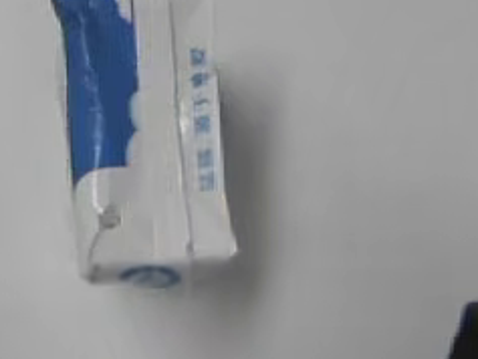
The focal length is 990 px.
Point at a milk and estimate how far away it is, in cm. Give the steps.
Location: (142, 136)
Edges: (66, 143), (221, 127)
Apparent span = sqrt((221 - 66)^2 + (143 - 127)^2) = 156 px
Physical span: about 3.4 cm
Distance = focal length * physical span / apparent span = 990 * 3.4 / 156 = 21.6 cm
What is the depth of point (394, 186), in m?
0.314
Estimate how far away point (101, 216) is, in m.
0.209
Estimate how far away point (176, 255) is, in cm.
21.0
